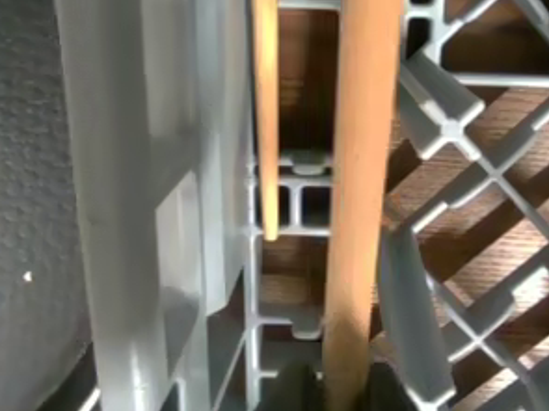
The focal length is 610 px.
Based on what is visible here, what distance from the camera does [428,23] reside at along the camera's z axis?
0.536ft

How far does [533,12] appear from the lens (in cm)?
15.7

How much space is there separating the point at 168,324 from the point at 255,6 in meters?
0.083

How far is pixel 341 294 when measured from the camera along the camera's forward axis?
0.267ft

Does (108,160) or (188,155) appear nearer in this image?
(108,160)

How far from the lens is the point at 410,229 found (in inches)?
7.33

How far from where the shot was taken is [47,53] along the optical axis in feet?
0.632

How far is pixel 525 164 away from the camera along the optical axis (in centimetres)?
18.5

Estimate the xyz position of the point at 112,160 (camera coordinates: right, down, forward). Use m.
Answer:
(-0.025, -0.007, 0.098)

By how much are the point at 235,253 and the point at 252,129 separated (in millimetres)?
37

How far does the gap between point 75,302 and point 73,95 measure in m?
0.142

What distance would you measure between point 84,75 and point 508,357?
175 millimetres

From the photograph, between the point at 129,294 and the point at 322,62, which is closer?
the point at 129,294

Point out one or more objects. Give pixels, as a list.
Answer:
- wooden chopstick (369,97)

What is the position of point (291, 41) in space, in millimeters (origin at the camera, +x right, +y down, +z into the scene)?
(5, -48, 176)

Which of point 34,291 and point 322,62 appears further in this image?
point 34,291

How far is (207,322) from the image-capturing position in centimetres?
15.2

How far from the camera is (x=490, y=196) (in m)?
0.190
